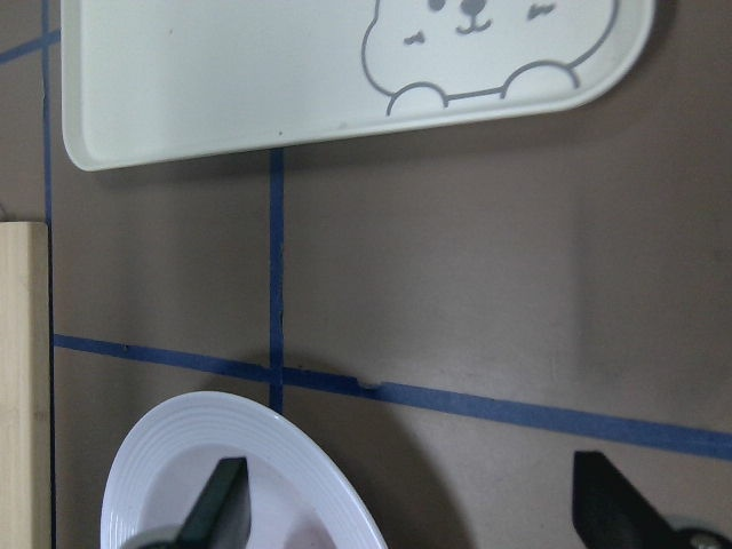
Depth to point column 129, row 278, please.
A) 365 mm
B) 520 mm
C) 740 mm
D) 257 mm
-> A) 365 mm
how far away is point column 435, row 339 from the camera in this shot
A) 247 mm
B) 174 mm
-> A) 247 mm
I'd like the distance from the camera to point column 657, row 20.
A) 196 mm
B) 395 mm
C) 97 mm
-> A) 196 mm
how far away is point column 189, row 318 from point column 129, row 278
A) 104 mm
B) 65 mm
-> B) 65 mm
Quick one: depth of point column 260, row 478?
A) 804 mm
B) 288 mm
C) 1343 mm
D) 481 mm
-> B) 288 mm
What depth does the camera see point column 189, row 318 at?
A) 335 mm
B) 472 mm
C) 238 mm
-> A) 335 mm
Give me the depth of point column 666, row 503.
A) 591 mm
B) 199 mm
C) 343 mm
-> B) 199 mm
